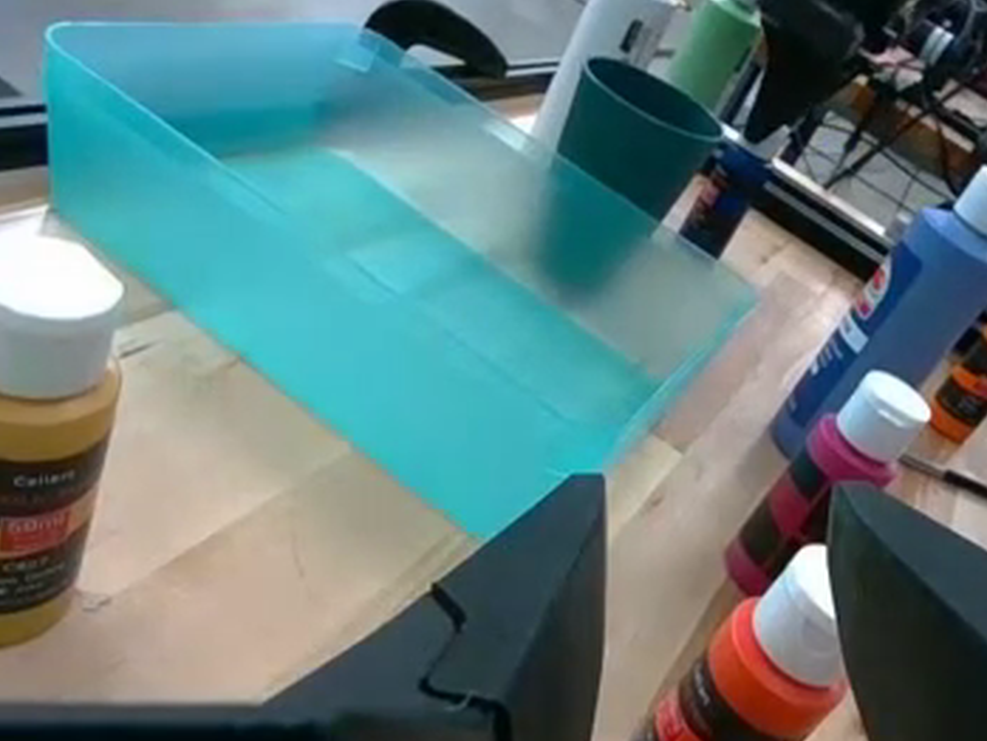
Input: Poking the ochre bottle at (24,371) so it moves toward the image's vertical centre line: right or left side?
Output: left
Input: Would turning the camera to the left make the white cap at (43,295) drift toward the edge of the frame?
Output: no
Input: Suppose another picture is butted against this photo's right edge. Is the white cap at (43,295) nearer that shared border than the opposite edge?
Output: no
